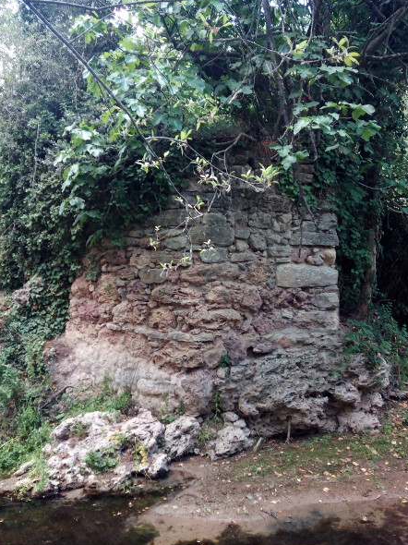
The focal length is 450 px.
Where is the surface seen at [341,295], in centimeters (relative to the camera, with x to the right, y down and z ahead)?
(177, 29, 574)

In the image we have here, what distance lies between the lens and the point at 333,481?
381 cm

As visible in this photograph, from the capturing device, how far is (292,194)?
15.5 ft

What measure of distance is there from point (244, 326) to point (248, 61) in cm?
264

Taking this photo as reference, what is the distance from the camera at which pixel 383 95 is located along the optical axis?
523 cm

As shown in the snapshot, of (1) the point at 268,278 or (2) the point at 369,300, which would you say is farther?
(2) the point at 369,300

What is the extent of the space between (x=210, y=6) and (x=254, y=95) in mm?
1011

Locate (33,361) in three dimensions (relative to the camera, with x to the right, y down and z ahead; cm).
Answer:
(-195, 102, 513)

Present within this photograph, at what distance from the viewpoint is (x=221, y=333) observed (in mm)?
4476

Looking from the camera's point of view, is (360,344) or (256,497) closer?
(256,497)

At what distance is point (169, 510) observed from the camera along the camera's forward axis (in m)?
3.41

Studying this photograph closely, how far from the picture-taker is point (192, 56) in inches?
182

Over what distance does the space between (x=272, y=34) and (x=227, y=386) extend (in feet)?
11.6

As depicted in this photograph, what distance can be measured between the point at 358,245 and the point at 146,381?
119 inches

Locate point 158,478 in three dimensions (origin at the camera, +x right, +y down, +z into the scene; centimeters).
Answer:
(-40, 179, 384)

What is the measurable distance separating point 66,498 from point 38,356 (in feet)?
6.36

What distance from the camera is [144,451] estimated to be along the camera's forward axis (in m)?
3.94

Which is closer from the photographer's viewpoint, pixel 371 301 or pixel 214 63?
pixel 214 63

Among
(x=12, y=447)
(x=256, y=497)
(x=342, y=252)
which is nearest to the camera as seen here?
(x=256, y=497)

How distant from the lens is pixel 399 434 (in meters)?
4.59

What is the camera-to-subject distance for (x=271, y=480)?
150 inches

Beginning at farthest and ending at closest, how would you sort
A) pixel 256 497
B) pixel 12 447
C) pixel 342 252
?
1. pixel 342 252
2. pixel 12 447
3. pixel 256 497

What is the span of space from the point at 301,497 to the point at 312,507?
0.51ft
